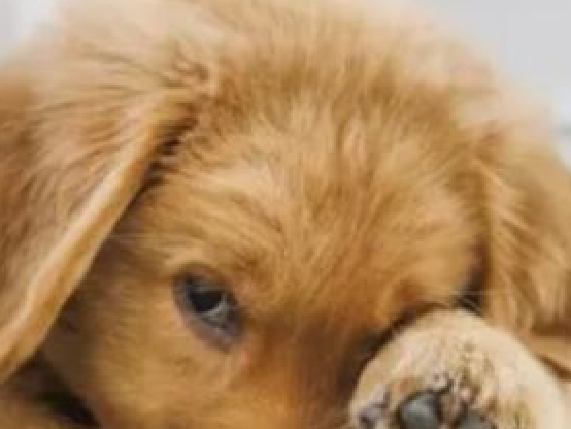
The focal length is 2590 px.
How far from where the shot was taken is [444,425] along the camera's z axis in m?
1.85

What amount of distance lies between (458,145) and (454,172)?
30 mm

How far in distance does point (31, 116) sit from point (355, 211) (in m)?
0.30

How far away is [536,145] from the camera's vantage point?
2.16 metres

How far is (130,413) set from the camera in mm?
1972

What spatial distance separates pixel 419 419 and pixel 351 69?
35 cm

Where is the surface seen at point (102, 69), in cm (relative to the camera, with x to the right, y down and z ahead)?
(-15, -12, 207)

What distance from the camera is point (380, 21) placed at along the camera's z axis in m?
2.17

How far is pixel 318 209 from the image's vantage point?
1.93m

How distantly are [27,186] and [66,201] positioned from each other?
0.06 m

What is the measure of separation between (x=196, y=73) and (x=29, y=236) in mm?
180

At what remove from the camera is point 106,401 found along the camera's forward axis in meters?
2.01

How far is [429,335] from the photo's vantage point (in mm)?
1893

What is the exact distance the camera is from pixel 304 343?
191 centimetres

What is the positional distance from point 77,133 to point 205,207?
5.2 inches

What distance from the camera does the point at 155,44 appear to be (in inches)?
81.6

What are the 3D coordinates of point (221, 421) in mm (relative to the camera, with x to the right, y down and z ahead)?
(-46, 150, 1898)

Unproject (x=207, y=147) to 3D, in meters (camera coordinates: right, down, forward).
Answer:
(-0.06, -0.05, 2.00)
